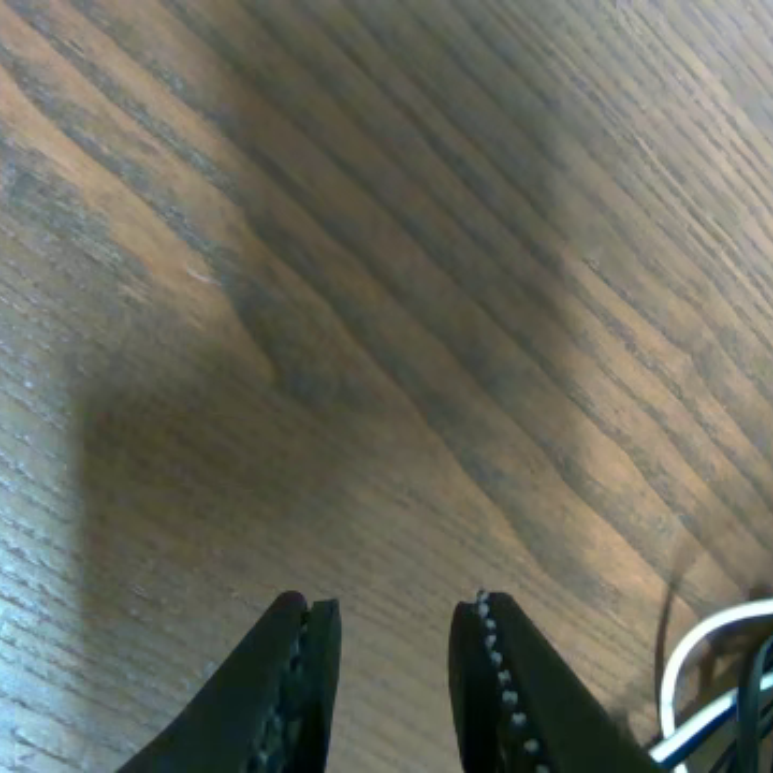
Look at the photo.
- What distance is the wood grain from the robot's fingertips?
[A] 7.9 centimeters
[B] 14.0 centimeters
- A
